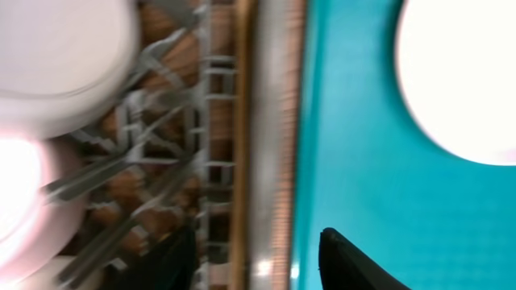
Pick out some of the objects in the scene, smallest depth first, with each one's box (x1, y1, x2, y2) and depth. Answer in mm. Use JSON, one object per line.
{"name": "white bowl", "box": [0, 0, 139, 139], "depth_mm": 120}
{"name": "pink bowl", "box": [0, 139, 85, 285], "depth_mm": 142}
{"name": "white plate", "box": [395, 0, 516, 165], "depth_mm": 203}
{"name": "metal dish rack", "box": [44, 0, 236, 289], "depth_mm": 208}

